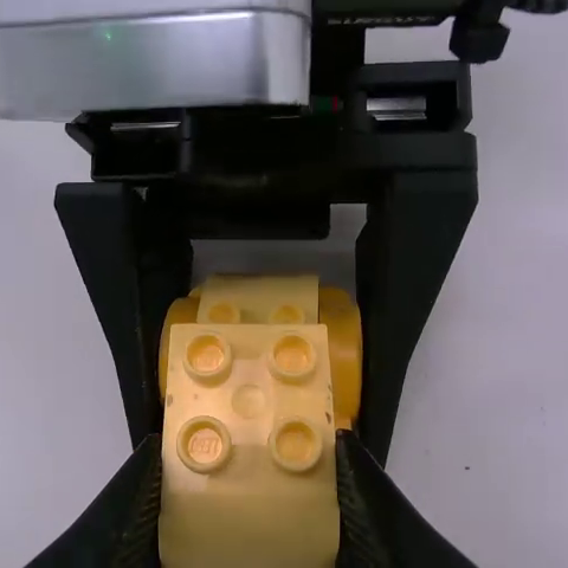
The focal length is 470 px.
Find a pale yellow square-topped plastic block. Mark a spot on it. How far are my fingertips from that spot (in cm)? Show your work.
Where the fingertips would meet: pixel (247, 459), depth ≈ 9.5 cm
Pale yellow square-topped plastic block: pixel (249, 494), depth ≈ 8.6 cm
Forward = object depth - fingertip depth = 8.6 - 9.5 = -0.9 cm
Right of the fingertips ≈ 0.0 cm
Down from the fingertips ≈ 0.3 cm
Straight-line distance = √(forward² + right² + down²) = √((-0.9)² + 0.0² + 0.3²) = 0.9 cm
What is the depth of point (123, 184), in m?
0.114
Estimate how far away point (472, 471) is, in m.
0.135
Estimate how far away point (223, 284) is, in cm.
11.9
